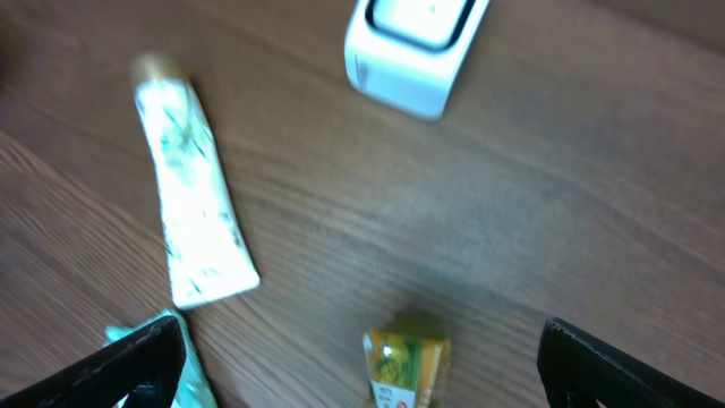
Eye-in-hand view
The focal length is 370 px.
**Suppose a hand presses on the camera-view right side of the white toothpaste tube and shoves it sideways; will the white toothpaste tube go toward the gripper or away from the gripper?
a) toward the gripper
b) away from the gripper**
b) away from the gripper

**After rotating the photo 90 degrees counterclockwise, is the yellow Pokka green tea packet seen at (x=409, y=346) higher or lower than the white toothpaste tube?
a) higher
b) lower**
a) higher

